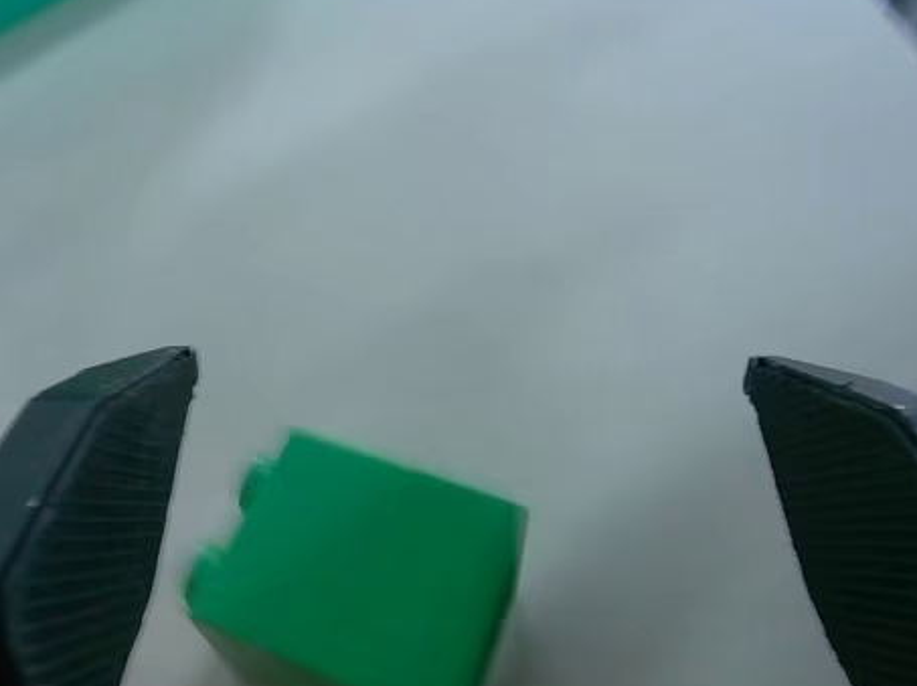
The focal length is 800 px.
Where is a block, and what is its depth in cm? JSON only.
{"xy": [359, 591], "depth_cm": 10.7}
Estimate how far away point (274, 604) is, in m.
0.106
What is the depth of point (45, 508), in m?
0.062
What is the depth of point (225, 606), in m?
0.107
